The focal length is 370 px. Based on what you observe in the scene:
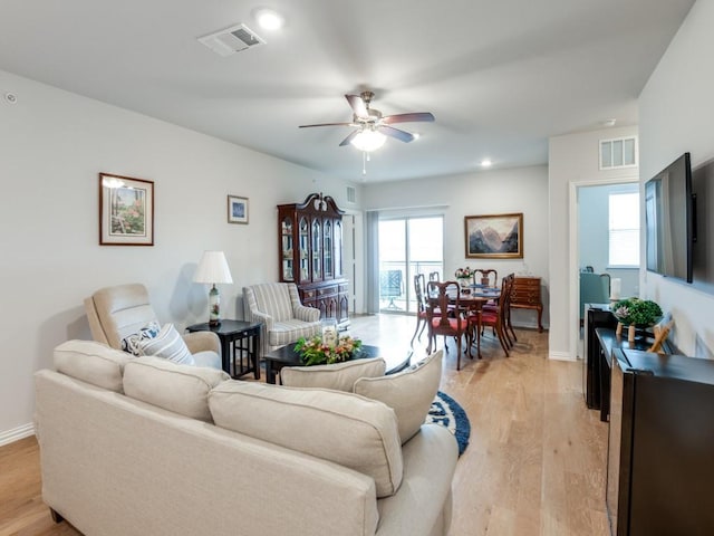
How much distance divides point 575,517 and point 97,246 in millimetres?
3812

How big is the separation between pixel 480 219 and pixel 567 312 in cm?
248

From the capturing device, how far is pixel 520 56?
2.52 meters

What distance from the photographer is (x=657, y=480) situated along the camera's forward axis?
57.2 inches

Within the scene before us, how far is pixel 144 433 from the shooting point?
53.5 inches

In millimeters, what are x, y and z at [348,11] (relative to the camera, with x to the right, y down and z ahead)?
(-46, -1397, 2035)

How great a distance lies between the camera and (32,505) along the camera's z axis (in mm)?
1987

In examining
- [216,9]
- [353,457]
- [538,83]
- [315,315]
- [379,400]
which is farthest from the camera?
[315,315]

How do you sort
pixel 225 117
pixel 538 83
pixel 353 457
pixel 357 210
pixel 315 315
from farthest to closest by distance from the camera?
pixel 357 210 > pixel 315 315 > pixel 225 117 > pixel 538 83 > pixel 353 457

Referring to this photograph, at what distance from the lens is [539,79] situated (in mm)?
2865

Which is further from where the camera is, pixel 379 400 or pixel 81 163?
pixel 81 163

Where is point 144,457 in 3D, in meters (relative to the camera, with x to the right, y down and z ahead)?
(-0.77, 0.69, 1.36)

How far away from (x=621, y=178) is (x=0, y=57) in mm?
5402

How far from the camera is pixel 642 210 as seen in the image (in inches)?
126

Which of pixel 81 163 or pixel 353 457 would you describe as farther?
pixel 81 163

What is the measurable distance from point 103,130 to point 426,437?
139 inches

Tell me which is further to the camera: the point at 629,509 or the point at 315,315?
the point at 315,315

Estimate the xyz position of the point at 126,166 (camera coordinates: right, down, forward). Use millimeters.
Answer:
(-2085, -914, 3375)

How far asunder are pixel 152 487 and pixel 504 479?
1.85 metres

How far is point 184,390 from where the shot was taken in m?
1.37

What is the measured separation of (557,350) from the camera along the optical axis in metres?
4.41

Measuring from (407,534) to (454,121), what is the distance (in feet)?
11.9

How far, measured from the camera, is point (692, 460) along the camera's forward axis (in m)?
1.40
